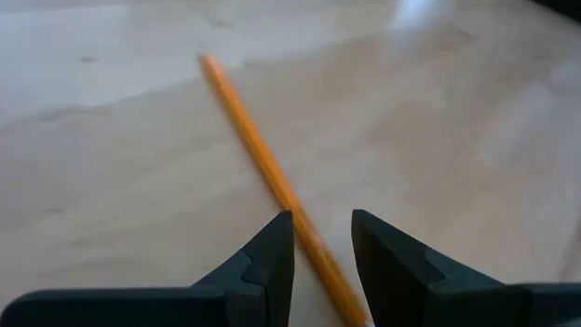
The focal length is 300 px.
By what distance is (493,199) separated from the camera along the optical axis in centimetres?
16.3

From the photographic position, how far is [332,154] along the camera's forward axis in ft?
0.51

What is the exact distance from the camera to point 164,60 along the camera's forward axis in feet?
0.56

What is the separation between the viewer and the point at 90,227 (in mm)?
105

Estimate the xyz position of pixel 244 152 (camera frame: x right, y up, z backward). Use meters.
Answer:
(-0.022, 0.005, -0.142)

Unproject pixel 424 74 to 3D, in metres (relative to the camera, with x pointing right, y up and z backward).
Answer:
(0.104, 0.070, -0.234)

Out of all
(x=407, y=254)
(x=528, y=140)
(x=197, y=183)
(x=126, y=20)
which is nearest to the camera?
(x=407, y=254)

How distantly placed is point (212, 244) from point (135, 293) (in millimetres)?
79

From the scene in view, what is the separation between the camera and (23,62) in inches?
5.72

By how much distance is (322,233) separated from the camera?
0.411ft

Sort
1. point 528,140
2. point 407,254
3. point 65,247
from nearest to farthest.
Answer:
point 407,254, point 65,247, point 528,140

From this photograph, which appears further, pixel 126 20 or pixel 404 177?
pixel 126 20

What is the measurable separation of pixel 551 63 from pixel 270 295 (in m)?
0.40

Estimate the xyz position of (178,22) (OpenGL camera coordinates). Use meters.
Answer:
(-0.074, 0.092, -0.198)

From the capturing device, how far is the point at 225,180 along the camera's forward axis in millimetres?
131

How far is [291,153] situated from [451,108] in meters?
0.13

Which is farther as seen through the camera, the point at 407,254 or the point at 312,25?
the point at 312,25

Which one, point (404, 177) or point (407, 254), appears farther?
point (404, 177)

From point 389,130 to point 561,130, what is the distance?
16.0 cm

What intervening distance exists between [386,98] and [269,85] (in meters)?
0.08

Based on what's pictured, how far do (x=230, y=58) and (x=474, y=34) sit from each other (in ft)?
0.90

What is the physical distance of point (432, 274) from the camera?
0.06 m

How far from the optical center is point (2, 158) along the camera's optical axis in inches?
4.46
